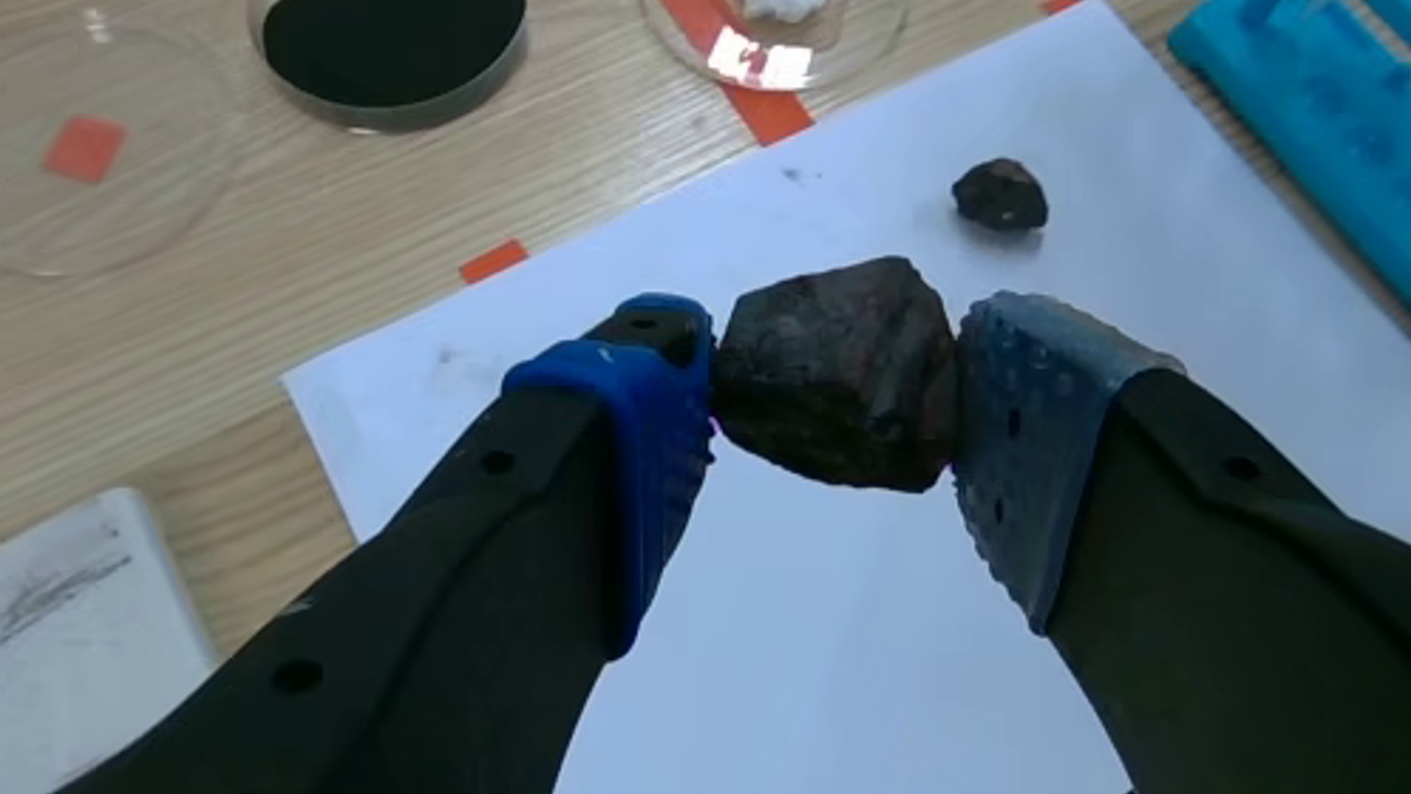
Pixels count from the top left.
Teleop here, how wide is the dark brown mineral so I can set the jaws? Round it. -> Best guess: 3 cm.
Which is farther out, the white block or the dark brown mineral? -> That would be the white block.
